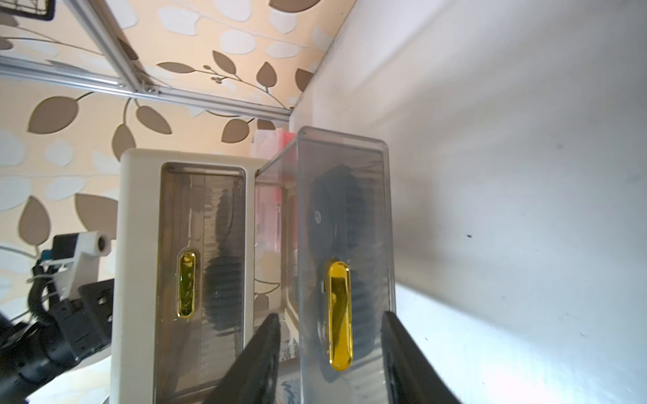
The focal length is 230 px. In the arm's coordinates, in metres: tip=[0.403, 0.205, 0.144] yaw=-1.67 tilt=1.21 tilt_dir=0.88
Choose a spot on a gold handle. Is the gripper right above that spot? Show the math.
Gold handle: pixel (339, 315)
Going straight down, the gripper lands at: (512, 289)
Gap right in the picture ≈ -0.020 m
Gap up in the picture ≈ -0.004 m
Picture right, in the arm's axes = (cos(yaw), sin(yaw)) = (cos(-1.67), sin(-1.67)) = (-0.099, -0.995)
Picture up, in the arm's axes = (-sin(yaw), cos(yaw)) = (0.995, -0.099)
Move = gap right * picture right + gap up * picture up = -0.020 * (-0.099, -0.995) + (-0.004) * (0.995, -0.099) = (-0.002, 0.020) m
Target = tip + move = (0.403, 0.205) + (-0.002, 0.020) = (0.401, 0.225) m
Length of the move = sqrt((-0.002)^2 + 0.020^2) = 0.02010 m
Lined up (within 0.02 m)? 0.02010 >= 0.02, so no
